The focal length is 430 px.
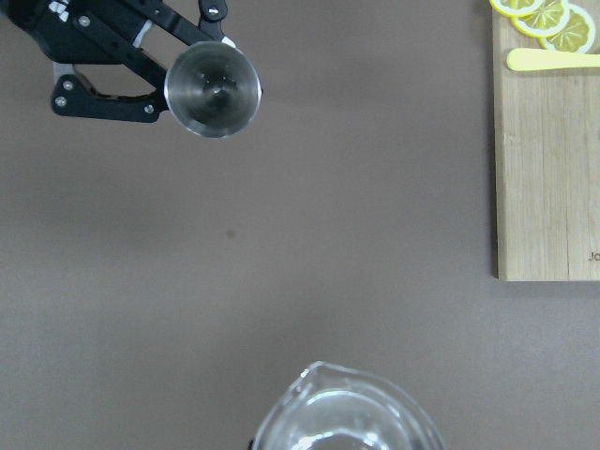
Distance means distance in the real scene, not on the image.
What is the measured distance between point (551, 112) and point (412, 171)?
0.15m

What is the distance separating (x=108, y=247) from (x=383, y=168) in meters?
0.30

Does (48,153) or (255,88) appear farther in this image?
(48,153)

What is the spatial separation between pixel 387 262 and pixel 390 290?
0.03 meters

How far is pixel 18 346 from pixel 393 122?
457mm

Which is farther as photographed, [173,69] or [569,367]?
[569,367]

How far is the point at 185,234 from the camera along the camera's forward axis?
453mm

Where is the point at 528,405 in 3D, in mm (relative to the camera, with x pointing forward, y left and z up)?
(444, -233, -187)

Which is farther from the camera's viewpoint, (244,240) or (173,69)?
(244,240)

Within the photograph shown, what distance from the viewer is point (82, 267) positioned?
1.483 feet

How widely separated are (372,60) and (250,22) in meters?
0.14

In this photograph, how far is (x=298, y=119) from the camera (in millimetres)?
459

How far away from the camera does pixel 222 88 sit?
230 millimetres

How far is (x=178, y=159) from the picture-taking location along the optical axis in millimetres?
457

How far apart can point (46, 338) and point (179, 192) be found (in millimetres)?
205

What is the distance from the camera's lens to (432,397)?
0.45 m

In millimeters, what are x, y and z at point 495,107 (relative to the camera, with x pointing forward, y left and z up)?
(452, -203, 121)

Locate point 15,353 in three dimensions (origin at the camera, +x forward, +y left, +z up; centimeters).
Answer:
(44.8, 29.7, -13.5)

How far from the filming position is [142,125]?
459 millimetres

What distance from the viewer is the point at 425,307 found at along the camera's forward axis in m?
0.45

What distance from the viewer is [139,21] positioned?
0.24 m
